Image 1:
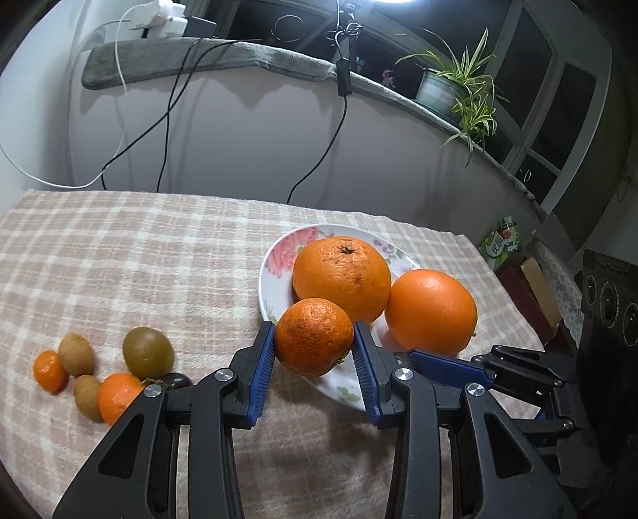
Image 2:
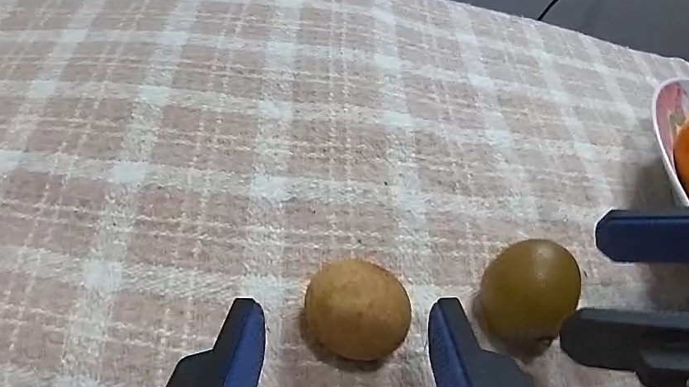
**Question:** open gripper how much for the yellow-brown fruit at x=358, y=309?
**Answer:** roughly 2.9 cm

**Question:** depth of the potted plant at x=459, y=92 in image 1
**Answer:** roughly 37.5 cm

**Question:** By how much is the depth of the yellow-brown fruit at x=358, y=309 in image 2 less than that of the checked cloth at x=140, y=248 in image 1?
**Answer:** 5.0 cm

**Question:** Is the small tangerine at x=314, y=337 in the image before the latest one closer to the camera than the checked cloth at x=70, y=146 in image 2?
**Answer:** yes

